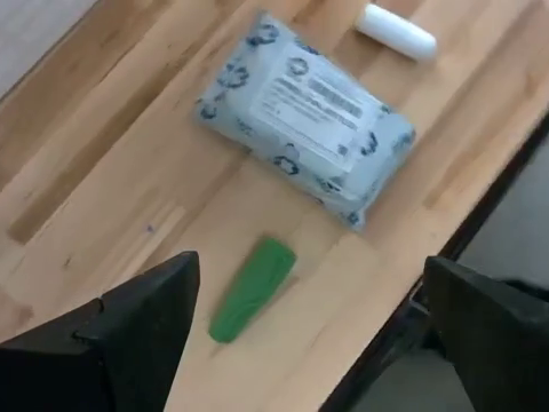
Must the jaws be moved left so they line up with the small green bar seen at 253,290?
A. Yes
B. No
A
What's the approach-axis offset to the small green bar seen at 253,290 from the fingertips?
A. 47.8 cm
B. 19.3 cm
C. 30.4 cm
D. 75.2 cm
B
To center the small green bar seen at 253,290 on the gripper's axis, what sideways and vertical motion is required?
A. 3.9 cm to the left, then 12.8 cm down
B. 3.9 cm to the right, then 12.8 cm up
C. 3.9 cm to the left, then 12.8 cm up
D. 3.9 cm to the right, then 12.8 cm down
A
